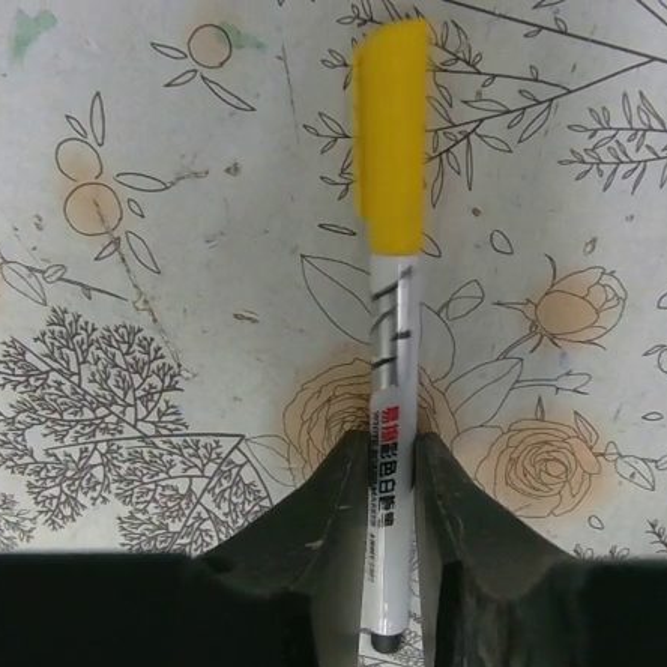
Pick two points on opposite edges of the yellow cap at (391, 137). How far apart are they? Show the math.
Physical size ≈ 1.4 cm
Endpoints: (354, 136), (423, 138)
Size in pixels = √((423 - 354)² + (138 - 136)²) = 69 px
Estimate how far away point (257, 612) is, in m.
0.045
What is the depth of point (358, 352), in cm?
14.5
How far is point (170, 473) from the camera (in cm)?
15.8
